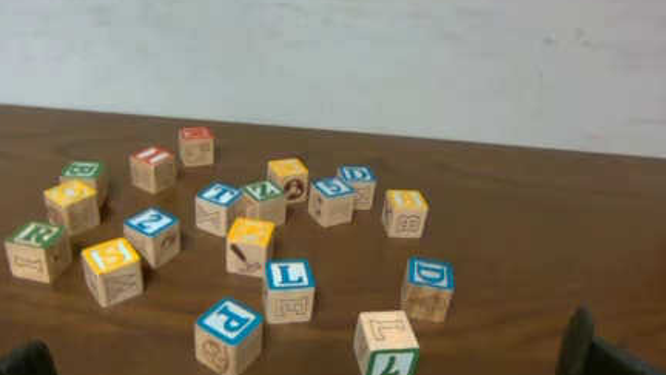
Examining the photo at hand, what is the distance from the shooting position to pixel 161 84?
59.1 cm

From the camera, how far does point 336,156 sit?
0.56 meters

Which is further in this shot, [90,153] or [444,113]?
[444,113]

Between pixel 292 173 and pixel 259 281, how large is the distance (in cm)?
12.1

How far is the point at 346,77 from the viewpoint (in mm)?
597

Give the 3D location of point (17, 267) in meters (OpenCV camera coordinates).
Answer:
(-0.220, 0.056, 0.332)

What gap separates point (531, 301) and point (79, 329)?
321mm

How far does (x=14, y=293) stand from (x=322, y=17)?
0.41 metres

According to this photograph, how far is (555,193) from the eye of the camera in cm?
54.7

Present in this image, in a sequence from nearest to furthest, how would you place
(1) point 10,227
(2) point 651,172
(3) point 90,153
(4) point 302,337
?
(4) point 302,337 → (1) point 10,227 → (3) point 90,153 → (2) point 651,172

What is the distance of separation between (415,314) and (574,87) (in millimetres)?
404

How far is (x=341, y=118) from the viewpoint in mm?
622

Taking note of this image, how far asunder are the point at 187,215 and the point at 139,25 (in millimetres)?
258

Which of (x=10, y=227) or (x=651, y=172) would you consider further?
(x=651, y=172)

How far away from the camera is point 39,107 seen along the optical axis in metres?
0.60

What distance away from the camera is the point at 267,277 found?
0.32 meters

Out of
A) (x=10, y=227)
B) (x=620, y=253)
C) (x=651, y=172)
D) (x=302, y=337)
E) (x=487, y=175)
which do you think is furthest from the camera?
(x=651, y=172)

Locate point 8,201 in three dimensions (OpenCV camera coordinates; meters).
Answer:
(-0.283, 0.012, 0.417)

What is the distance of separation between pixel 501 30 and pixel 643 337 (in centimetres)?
35.5

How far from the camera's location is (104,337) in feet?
0.99

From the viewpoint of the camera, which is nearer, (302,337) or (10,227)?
(302,337)

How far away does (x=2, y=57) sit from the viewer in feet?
1.86

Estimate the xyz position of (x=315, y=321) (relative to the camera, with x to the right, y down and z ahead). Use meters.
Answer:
(-0.012, 0.091, 0.337)
